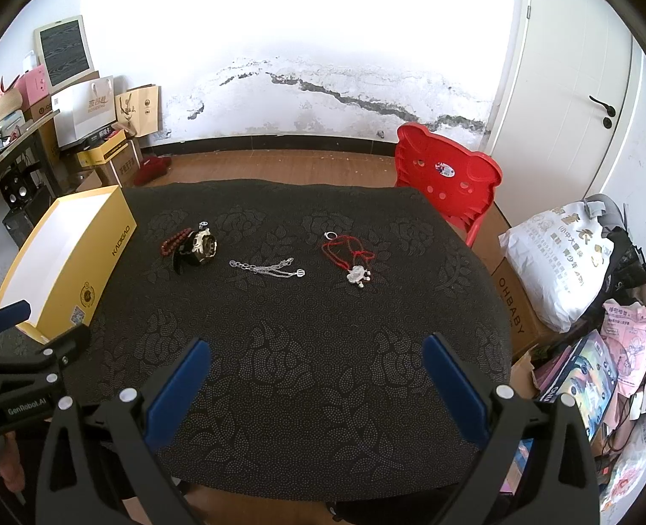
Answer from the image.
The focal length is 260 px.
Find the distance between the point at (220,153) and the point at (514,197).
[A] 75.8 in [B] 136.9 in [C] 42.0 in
[A] 75.8 in
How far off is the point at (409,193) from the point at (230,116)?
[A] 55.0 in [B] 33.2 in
[A] 55.0 in
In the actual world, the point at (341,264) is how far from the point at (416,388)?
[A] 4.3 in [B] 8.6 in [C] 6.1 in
[B] 8.6 in
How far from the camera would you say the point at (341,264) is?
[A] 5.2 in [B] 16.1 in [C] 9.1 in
[B] 16.1 in
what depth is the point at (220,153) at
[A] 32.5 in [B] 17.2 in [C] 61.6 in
[C] 61.6 in
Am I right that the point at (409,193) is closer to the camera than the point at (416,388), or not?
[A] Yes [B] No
[B] No
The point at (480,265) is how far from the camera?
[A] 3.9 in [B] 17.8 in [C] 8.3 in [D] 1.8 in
[B] 17.8 in
